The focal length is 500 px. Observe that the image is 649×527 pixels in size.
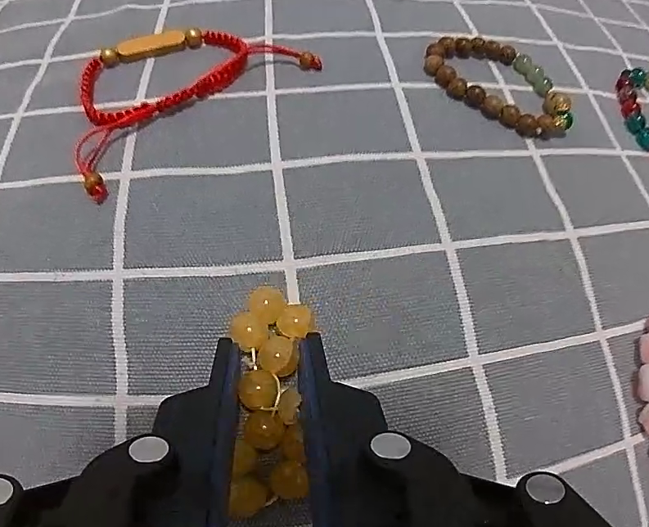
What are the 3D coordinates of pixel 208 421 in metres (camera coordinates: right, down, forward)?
(-0.019, 0.027, 0.082)

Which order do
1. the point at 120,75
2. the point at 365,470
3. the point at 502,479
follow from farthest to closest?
the point at 120,75
the point at 502,479
the point at 365,470

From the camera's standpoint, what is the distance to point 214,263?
14.2 cm

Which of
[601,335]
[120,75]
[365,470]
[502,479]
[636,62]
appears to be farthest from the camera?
[636,62]

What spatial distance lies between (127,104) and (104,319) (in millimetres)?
86

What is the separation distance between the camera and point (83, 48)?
188 millimetres

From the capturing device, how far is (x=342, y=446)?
0.258 ft

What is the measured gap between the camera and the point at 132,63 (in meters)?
0.18

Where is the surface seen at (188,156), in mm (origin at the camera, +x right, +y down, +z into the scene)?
(-45, -35, 160)

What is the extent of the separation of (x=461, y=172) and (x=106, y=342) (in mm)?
127

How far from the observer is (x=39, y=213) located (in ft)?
0.47

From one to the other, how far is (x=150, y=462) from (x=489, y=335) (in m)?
0.10

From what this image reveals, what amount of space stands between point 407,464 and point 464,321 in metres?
0.08

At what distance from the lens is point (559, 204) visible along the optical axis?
0.17 meters

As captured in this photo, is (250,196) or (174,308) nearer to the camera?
(174,308)

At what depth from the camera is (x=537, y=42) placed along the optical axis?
22.1 cm

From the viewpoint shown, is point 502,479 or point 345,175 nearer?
point 502,479

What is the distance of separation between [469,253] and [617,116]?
0.12 metres

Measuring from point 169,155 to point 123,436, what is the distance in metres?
0.09

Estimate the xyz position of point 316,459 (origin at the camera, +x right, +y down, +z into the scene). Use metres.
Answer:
(-0.001, 0.032, 0.079)

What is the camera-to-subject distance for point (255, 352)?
0.12m

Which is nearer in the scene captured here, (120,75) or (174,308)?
(174,308)

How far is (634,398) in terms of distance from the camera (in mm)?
137
